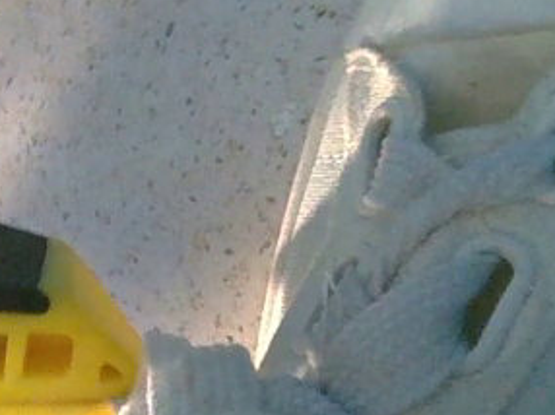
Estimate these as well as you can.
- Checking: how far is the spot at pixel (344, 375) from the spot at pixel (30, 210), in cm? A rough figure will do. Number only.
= 22
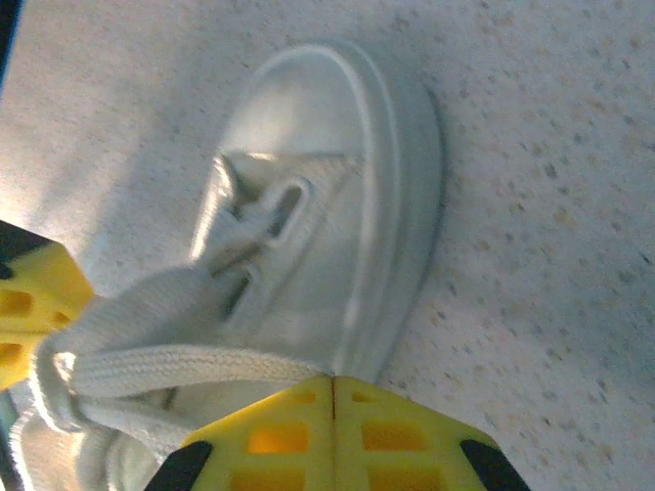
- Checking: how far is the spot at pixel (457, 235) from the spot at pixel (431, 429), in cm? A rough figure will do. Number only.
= 9
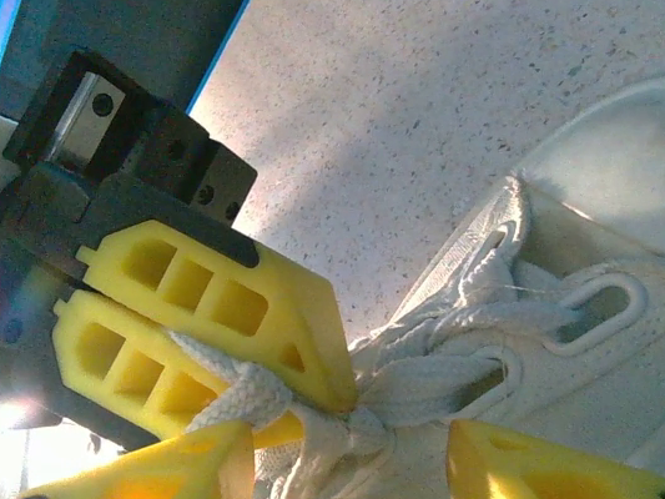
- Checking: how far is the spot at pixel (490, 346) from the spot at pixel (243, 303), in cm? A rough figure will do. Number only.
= 6
